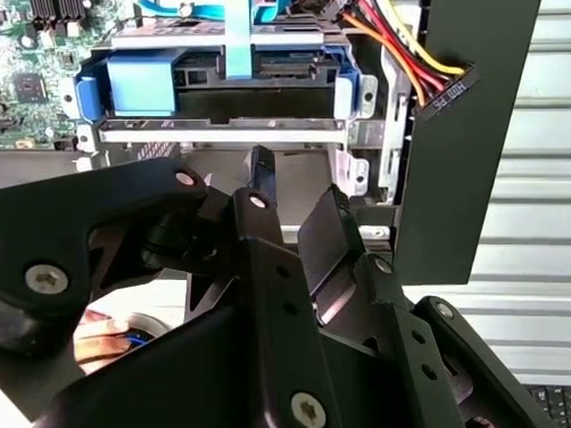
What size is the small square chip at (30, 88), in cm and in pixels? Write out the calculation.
True size ≈ 2.2 cm
Opposite edges: (29, 72), (32, 103)
Apparent size = √((32 − 29)² + (103 − 72)²) = 31 px
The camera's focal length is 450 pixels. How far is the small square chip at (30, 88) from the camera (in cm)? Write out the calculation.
Depth = focal length × true size ÷ apparent size = 450 × 2.2 ÷ 31 = 31.9 cm
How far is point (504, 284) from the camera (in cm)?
41.2
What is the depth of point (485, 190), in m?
0.180
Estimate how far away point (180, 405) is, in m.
0.064
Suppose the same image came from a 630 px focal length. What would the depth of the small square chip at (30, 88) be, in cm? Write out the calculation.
Depth = focal length × true size ÷ apparent size = 630 × 2.2 ÷ 31 = 44.7 cm
